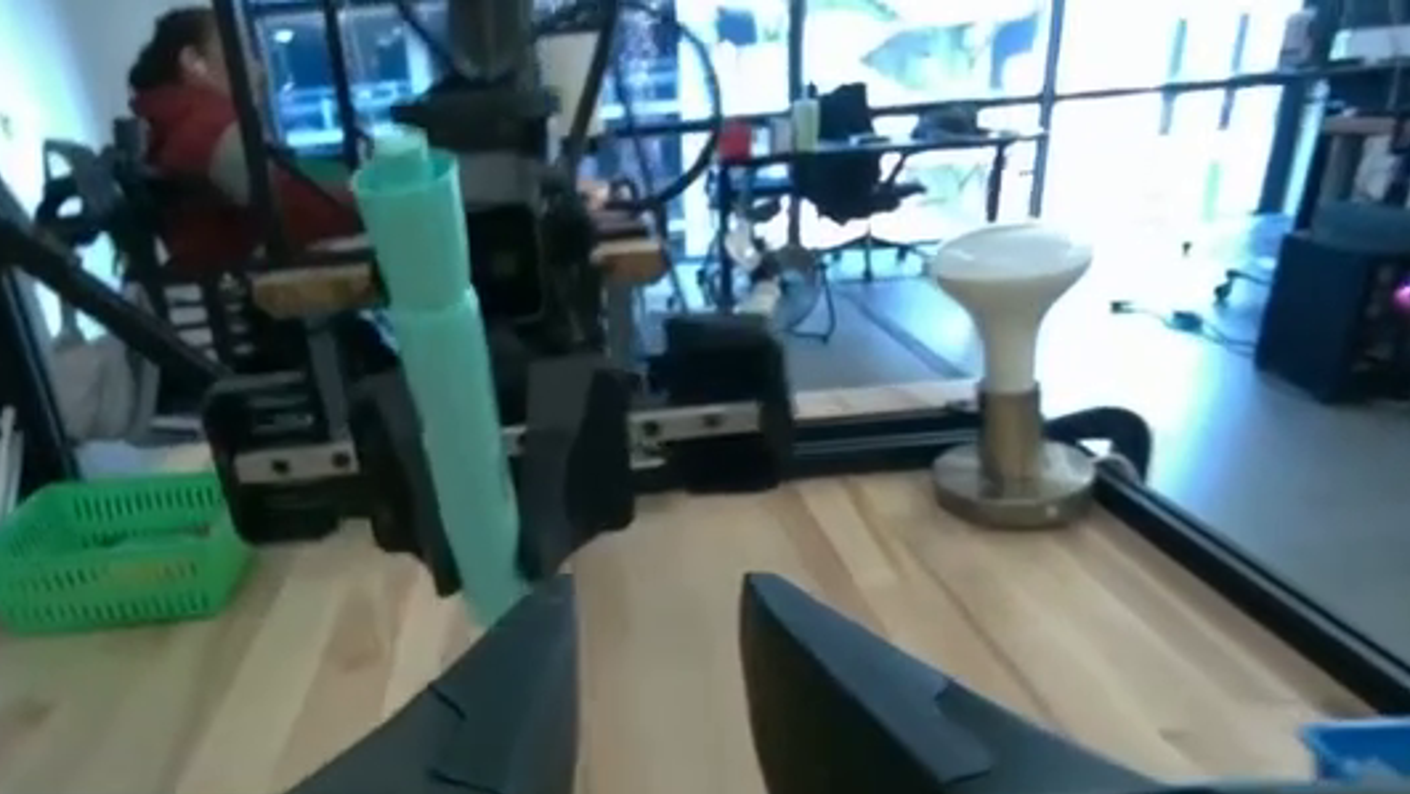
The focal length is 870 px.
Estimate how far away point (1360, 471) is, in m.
2.253
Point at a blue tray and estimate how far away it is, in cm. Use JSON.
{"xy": [1360, 747], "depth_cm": 27.9}
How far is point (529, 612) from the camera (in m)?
0.091
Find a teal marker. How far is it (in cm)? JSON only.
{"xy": [404, 181], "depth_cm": 14.5}
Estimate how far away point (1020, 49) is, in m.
4.107
